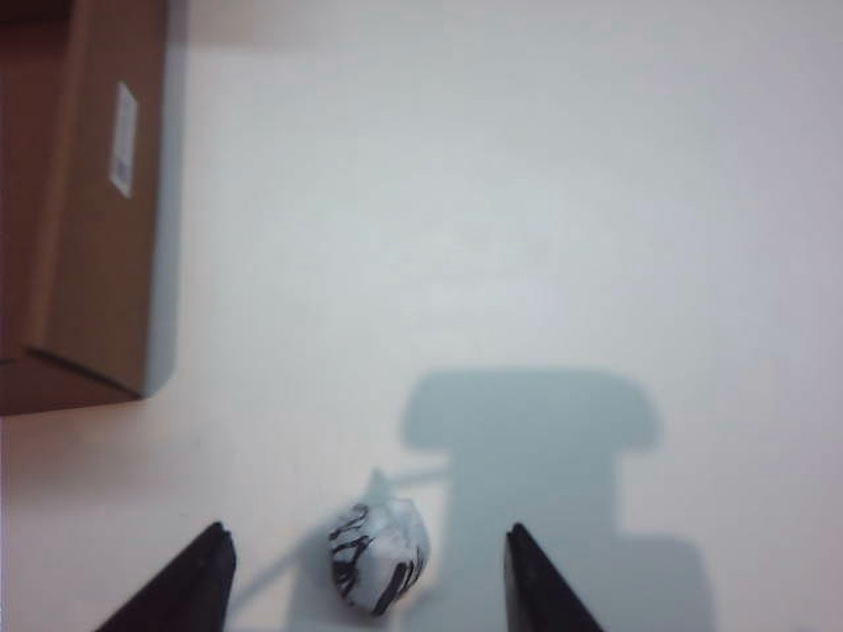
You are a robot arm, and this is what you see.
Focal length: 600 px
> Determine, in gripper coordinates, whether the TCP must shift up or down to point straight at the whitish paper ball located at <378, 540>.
down
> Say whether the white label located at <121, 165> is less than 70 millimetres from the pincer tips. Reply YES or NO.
NO
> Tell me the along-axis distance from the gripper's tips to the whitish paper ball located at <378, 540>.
about 54 millimetres
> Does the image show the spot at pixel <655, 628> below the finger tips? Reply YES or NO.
YES
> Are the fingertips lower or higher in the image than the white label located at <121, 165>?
lower
